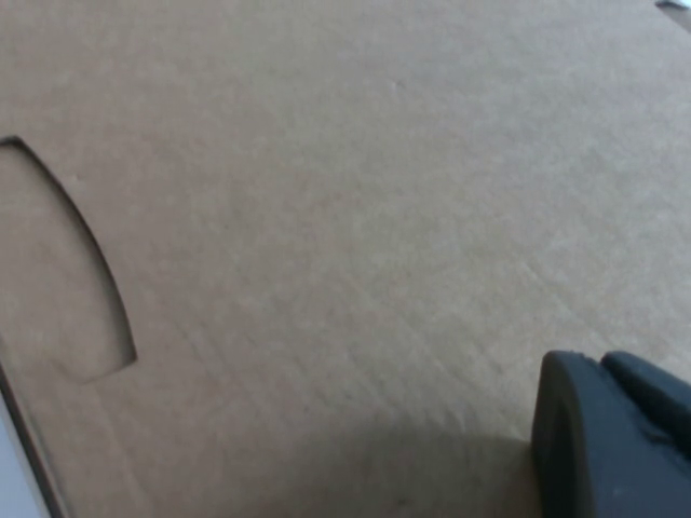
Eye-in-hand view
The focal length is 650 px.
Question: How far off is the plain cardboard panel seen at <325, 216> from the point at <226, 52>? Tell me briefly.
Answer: About 62 millimeters.

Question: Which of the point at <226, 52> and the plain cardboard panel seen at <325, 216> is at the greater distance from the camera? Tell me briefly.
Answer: The point at <226, 52> is more distant.

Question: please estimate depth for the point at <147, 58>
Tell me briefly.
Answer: I'd estimate 171 millimeters.

